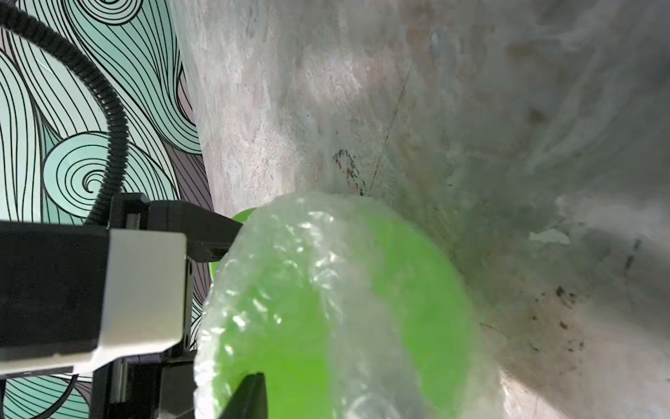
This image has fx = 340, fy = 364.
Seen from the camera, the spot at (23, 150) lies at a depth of fifty-one centimetres.
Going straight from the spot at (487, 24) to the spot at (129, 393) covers twenty centimetres.
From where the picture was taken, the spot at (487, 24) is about eleven centimetres away.
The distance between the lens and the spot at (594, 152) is nine centimetres.
